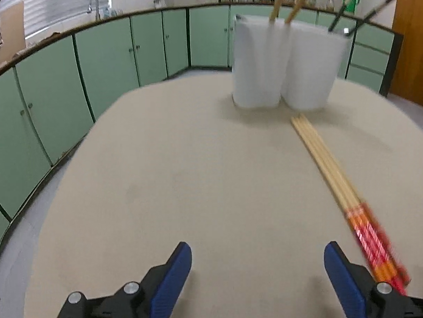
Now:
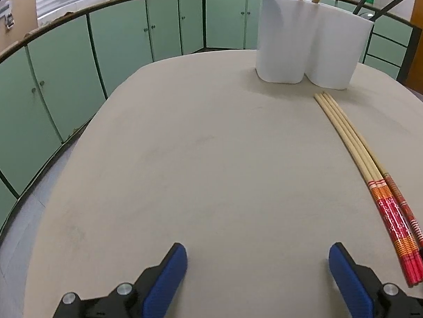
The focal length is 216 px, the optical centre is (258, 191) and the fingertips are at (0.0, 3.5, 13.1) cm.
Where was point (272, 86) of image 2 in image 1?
[248, 113]
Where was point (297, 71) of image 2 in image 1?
[273, 95]
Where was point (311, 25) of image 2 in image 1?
[284, 48]
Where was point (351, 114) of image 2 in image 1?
[328, 137]
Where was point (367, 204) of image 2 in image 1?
[343, 233]
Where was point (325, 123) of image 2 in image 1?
[302, 150]
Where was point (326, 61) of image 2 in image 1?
[302, 83]
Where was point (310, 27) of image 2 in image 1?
[284, 50]
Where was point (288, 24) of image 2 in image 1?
[260, 49]
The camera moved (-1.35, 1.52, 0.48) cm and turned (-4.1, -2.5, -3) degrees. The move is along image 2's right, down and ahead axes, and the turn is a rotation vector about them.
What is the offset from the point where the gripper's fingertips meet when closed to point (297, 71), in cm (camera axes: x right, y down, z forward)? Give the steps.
Same point in image 1: (273, 95)
Lens distortion: too large to triangulate
Depth by eye: about 25.9 cm
Right of the camera: about 5.3 cm
Down from the camera: about -16.3 cm
From the fingertips = (right, down, depth) - fingertips = (5.3, -16.3, 25.9) - (0.0, 3.5, 13.1) = (5.3, -19.8, 12.8) cm
If I closed now, would that point be between the fingertips? no
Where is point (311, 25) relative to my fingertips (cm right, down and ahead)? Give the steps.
Same point in image 1: (284, 48)
Lens distortion: too large to triangulate
Depth by eye: about 19.9 cm
Right of the camera: about 6.4 cm
Down from the camera: about -20.0 cm
From the fingertips = (right, down, depth) - fingertips = (6.4, -20.0, 19.9) - (0.0, 3.5, 13.1) = (6.4, -23.5, 6.8) cm
If I closed now, would that point be between the fingertips? no
